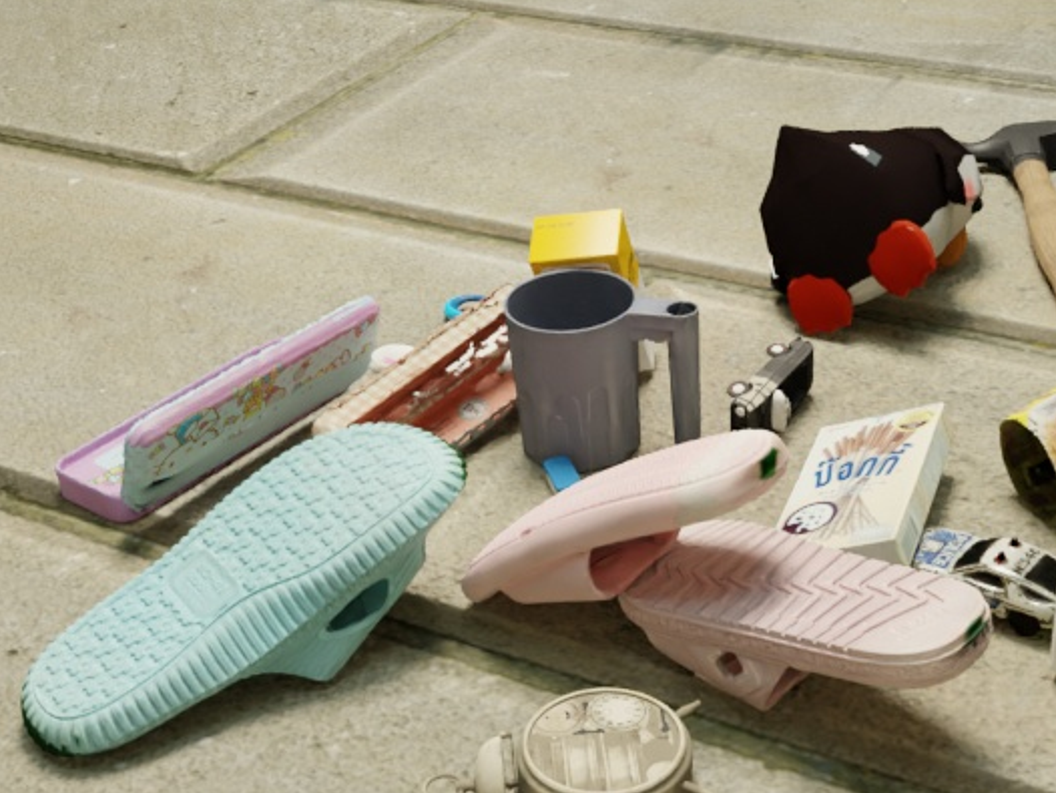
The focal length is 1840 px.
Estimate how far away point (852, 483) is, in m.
1.065
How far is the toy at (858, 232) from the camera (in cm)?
131.4
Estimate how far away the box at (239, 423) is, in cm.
120.0
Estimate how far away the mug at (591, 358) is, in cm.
116.1
